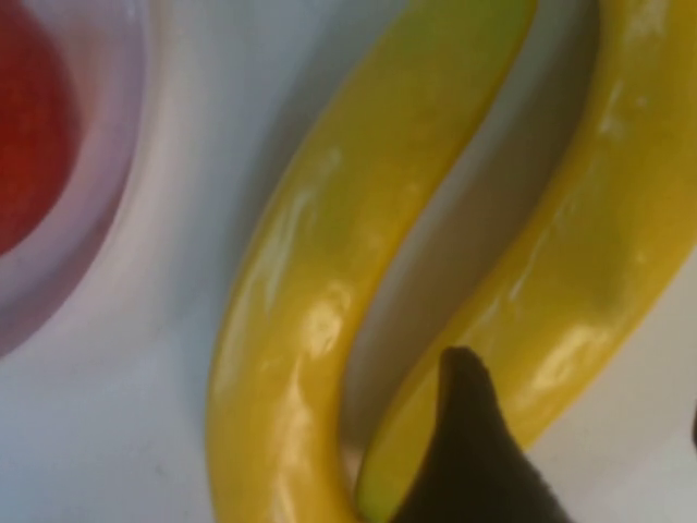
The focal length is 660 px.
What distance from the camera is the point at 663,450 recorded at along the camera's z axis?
0.192m

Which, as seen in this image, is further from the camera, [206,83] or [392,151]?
[206,83]

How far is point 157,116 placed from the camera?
0.220 meters

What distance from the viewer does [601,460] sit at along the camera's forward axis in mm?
197

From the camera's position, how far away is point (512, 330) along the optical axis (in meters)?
0.170

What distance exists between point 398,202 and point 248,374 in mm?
61

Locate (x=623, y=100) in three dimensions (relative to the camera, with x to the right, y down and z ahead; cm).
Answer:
(6.7, -4.2, 16.1)

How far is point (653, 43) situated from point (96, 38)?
16.3 cm

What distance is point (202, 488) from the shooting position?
0.753 ft

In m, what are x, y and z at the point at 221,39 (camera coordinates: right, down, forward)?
(-0.040, -0.076, 0.213)

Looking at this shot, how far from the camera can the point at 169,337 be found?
0.230m

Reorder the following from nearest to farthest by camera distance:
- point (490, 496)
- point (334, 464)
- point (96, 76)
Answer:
point (490, 496), point (334, 464), point (96, 76)

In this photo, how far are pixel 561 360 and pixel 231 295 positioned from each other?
9.0 cm

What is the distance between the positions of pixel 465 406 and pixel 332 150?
10.0cm

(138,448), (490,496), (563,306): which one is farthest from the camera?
(138,448)

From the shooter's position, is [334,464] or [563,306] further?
[334,464]

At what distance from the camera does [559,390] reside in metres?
0.171

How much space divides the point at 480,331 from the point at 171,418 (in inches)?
4.58

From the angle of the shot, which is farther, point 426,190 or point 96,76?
point 96,76

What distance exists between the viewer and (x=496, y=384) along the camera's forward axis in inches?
6.72

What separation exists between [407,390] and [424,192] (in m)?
0.054

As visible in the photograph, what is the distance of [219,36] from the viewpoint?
213 mm

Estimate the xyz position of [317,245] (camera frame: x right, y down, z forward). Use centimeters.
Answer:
(-0.8, -0.8, 17.5)
